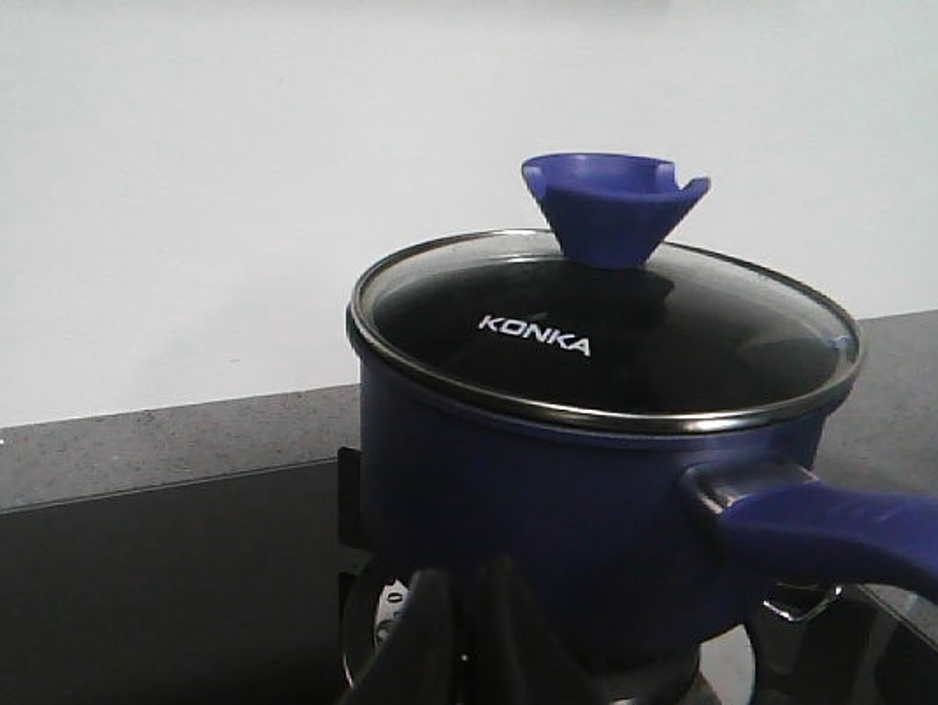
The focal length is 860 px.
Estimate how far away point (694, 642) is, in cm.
26.2
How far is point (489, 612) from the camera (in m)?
0.099
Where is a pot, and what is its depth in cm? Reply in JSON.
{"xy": [596, 412], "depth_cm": 21.9}
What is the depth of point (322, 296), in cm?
53.2
